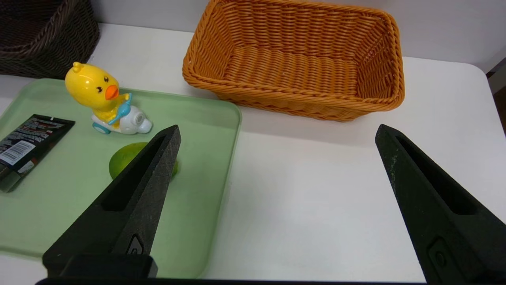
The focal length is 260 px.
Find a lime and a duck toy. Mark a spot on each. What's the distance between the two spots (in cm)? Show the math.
Lime: at (125, 154), depth ≈ 31.4 cm
Duck toy: at (92, 86), depth ≈ 30.9 cm
Gap across the image ≈ 9.2 cm
Depth gap = 31.4 - 30.9 = 0.5 cm
Distance = √(gap across the image² + depth gap²) = √(9.2² + 0.5²) = 9.2 cm
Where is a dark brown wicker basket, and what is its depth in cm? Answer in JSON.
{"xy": [50, 33], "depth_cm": 36.6}
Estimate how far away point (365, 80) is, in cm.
40.5
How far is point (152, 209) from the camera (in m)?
0.086
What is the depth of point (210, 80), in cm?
33.7
